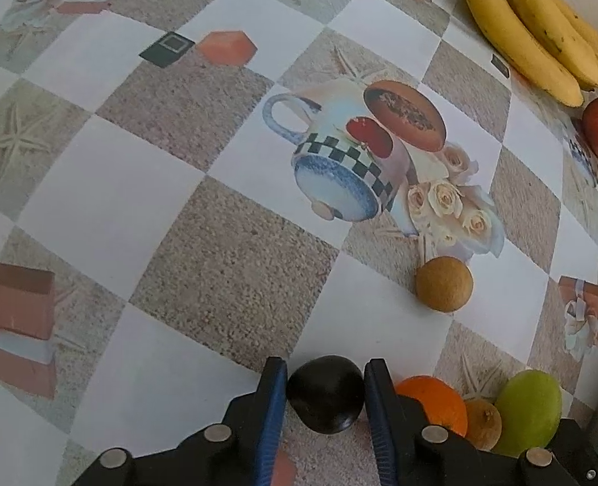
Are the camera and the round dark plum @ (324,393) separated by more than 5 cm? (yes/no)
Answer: yes
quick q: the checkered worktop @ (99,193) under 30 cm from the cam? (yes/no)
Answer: yes
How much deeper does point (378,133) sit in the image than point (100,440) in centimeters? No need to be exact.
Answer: ~7 cm
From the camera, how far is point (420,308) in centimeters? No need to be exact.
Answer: ~15 cm
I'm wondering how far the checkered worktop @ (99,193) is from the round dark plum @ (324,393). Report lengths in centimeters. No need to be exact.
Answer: ~12 cm
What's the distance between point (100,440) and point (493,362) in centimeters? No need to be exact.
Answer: ~19 cm
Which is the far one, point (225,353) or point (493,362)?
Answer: point (493,362)
